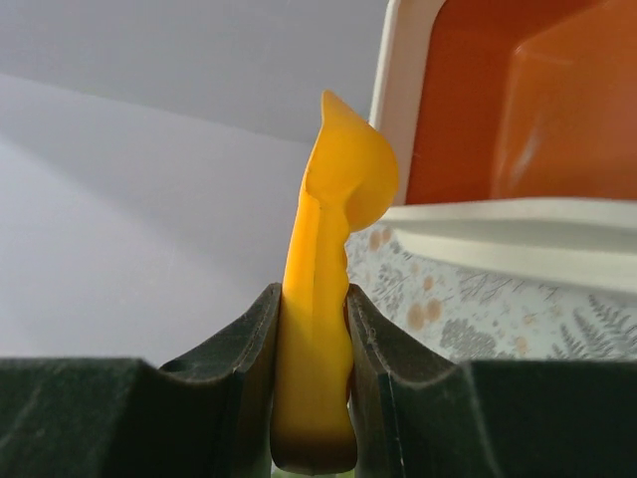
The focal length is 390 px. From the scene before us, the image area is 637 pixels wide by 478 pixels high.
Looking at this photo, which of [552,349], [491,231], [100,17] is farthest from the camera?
[100,17]

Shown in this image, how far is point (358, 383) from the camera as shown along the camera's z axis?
0.305 feet

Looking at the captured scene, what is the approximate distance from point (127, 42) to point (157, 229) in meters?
0.37

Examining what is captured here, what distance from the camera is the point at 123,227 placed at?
2.700 ft

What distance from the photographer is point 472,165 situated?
437mm

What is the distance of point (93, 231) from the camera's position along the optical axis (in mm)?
801

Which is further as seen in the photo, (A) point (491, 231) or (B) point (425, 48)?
(B) point (425, 48)

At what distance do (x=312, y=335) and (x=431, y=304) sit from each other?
1.435ft

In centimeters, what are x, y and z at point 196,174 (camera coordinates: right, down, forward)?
(-27.8, -15.6, 88.6)

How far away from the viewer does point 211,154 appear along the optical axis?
35.49 inches

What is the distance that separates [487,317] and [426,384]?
1.430ft

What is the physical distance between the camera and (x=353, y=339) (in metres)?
0.10

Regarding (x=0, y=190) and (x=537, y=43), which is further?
(x=0, y=190)

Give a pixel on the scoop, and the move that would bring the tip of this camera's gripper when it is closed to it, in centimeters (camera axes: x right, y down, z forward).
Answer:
(328, 259), offset (0.5, -1.3, -0.6)

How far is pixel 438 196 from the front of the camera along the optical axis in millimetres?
432

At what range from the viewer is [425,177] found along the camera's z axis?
427mm

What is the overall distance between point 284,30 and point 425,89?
0.28 meters

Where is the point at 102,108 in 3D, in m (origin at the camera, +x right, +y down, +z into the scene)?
(-0.461, -0.288, 0.824)
